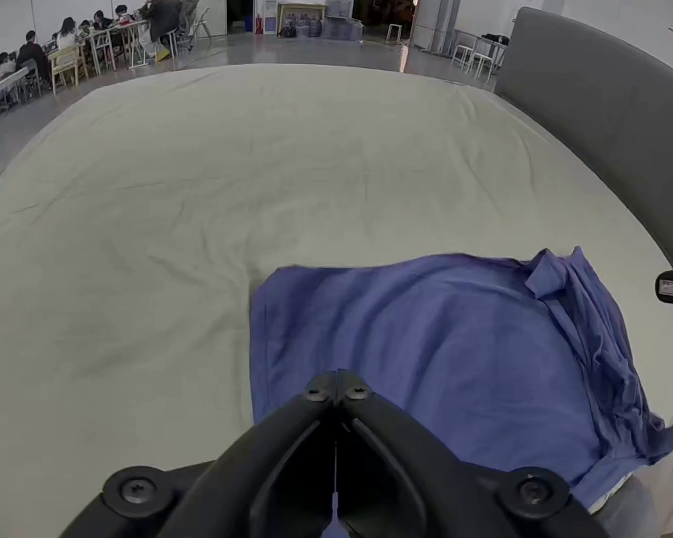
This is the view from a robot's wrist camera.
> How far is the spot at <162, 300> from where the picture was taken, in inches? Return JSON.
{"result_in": 11}
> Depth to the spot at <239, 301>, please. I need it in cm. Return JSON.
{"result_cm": 30}
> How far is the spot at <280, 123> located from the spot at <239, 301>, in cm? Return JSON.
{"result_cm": 45}
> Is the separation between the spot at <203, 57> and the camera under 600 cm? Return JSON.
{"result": true}
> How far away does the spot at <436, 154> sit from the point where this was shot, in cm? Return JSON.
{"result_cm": 55}
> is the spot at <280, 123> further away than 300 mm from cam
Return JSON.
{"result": true}
